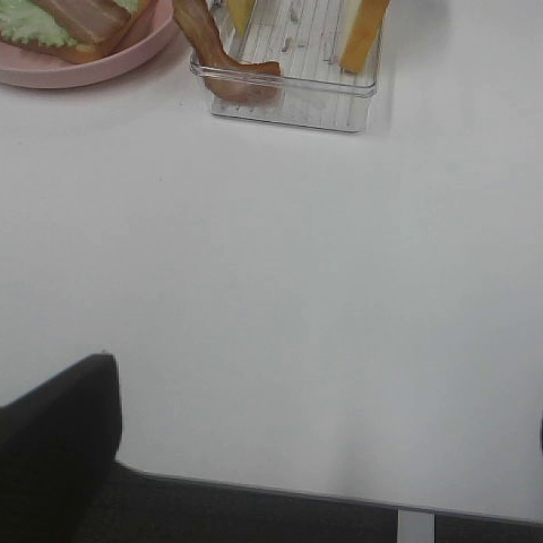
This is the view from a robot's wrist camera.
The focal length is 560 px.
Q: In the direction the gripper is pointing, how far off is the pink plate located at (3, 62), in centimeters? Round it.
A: That'd be 37 cm.
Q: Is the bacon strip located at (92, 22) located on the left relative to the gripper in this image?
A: yes
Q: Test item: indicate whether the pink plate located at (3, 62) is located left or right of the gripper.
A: Hmm, left.
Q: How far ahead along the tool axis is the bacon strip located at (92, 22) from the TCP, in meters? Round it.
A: Looks like 0.37 m.
